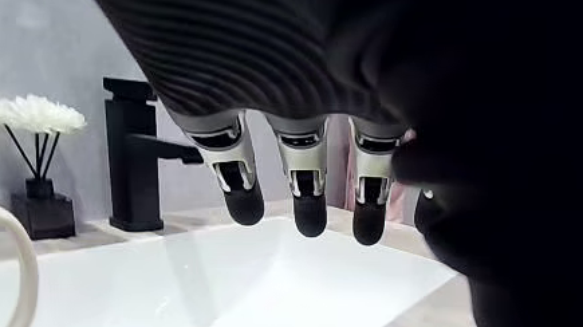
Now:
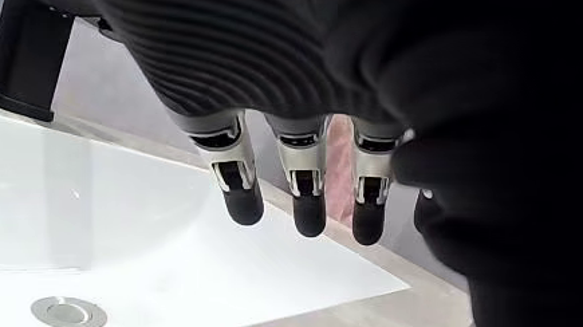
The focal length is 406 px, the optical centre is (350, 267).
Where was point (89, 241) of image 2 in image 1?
[210, 303]
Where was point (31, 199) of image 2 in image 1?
[169, 287]
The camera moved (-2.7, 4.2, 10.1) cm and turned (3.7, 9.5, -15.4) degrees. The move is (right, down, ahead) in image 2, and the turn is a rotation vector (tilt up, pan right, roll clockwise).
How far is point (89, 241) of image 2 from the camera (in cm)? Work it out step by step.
Same point in image 1: (210, 303)
Lens distortion: small
Without the rotation = (210, 303) rotated by (-3.7, -9.5, 15.4) degrees = (120, 282)
Disparity in y = 282 - 241 = 41 px
Pixels from centre = 282 - 267 = 15 px
Depth = (focal length * move down - pixels from centre * move ahead) / disparity = (406 * 4.2 - 15 * 10.1) / 41 = (1705.2 - 151.5) / 41 = 1553.7 / 41 = 37.9 cm
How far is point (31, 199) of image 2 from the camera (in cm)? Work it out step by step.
Same point in image 1: (169, 287)
Lens distortion: small
Without the rotation = (169, 287) rotated by (-3.7, -9.5, 15.4) degrees = (79, 253)
Disparity in y = 253 - 199 = 54 px
Pixels from centre = 253 - 267 = -14 px
Depth = (focal length * move down - pixels from centre * move ahead) / disparity = (406 * 4.2 - (-14) * 10.1) / 54 = (1705.2 - (-141.4)) / 54 = 1846.6 / 54 = 34.2 cm
